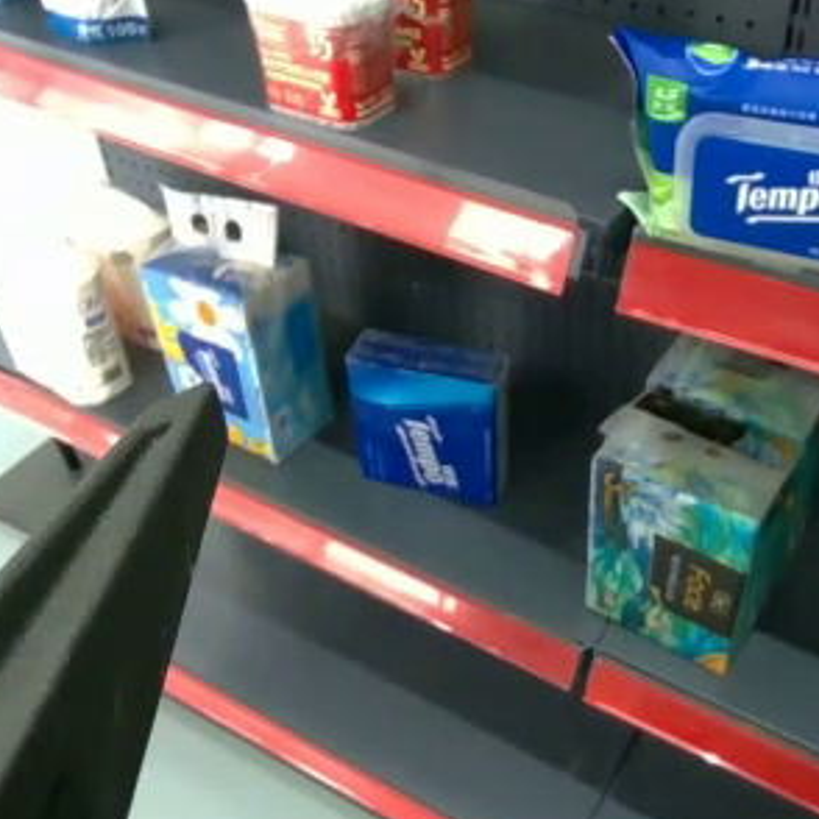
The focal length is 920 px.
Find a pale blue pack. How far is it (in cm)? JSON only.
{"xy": [232, 313], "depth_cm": 85.6}
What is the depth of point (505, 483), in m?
0.932
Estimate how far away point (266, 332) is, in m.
0.888
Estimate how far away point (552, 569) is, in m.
0.848
